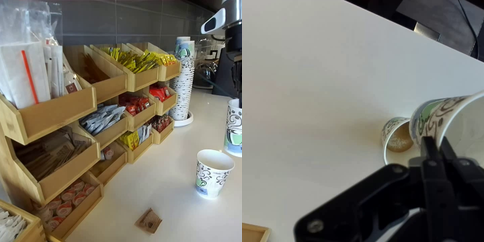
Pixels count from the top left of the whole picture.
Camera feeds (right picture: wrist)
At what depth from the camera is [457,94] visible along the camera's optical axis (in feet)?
1.348

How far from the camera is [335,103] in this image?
39.7 centimetres

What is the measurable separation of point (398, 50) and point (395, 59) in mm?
14

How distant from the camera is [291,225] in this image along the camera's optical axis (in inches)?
16.73

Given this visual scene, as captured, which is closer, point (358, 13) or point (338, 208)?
point (338, 208)

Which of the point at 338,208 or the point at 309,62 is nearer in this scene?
the point at 338,208

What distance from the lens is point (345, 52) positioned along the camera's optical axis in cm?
38.7

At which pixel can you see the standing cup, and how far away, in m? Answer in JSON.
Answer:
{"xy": [388, 132], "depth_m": 0.329}

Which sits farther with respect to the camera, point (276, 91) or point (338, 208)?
point (276, 91)

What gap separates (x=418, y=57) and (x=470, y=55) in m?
1.049

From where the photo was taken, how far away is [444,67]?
15.83 inches

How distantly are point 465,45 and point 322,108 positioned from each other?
1.123m

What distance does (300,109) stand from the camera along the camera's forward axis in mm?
394

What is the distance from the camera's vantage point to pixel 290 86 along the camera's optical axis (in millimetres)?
389

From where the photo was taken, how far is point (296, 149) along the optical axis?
404mm

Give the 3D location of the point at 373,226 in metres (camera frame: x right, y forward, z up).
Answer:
(0.004, 0.105, -0.045)

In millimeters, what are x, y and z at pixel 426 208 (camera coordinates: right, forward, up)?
(23, 86, -31)

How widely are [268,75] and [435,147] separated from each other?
0.312 meters
